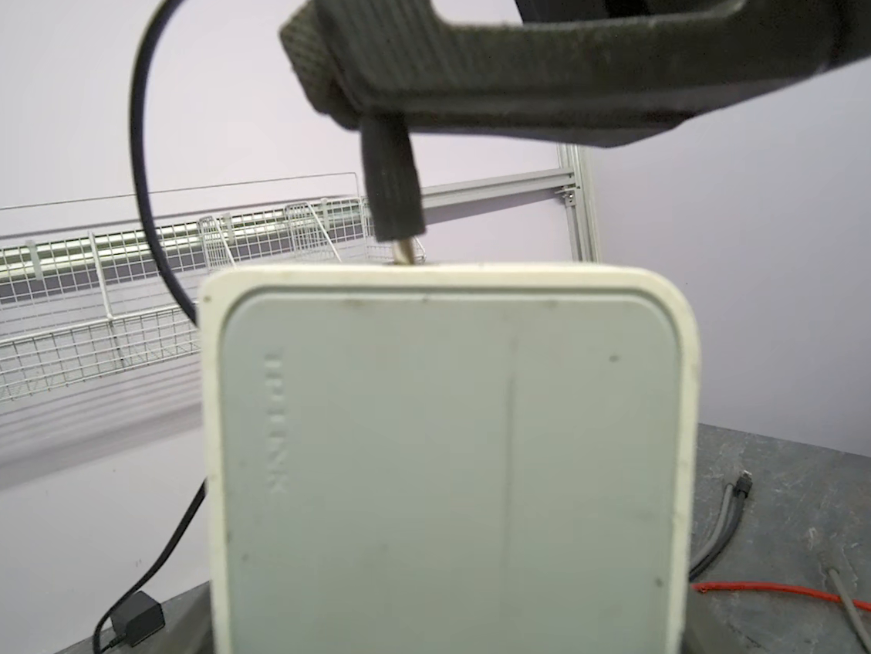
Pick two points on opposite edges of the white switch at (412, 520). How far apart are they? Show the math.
Physical span: about 6.7 cm
Opposite edges: (212, 520), (691, 520)
Span in pixels = 691 - 212 = 479 px
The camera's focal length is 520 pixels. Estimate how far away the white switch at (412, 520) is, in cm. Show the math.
Distance from the camera = focal length * physical span / span in pixels = 520 * 6.7 / 479 = 7.3 cm
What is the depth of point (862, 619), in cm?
39.6
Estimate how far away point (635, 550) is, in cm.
7.4
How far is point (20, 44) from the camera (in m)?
0.535
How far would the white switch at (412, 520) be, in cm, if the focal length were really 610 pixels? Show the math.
Distance from the camera = focal length * physical span / span in pixels = 610 * 6.7 / 479 = 8.5 cm
